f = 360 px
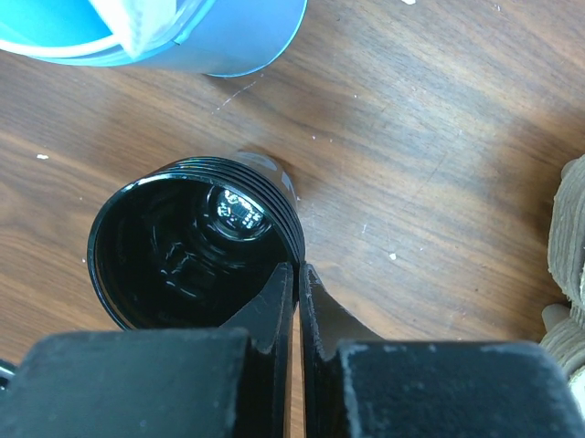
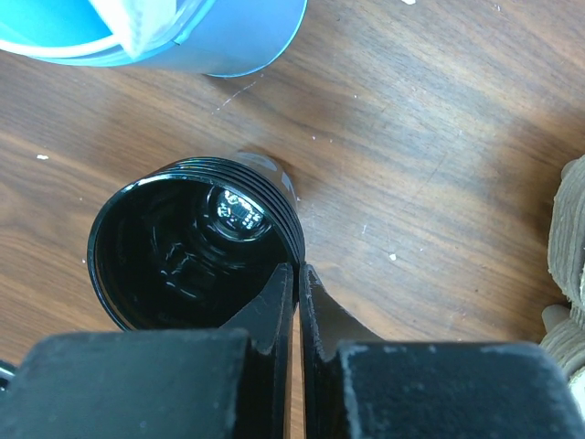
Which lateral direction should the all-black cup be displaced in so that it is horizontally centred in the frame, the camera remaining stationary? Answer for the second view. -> Right
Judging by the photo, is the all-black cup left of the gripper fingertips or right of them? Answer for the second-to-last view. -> Left
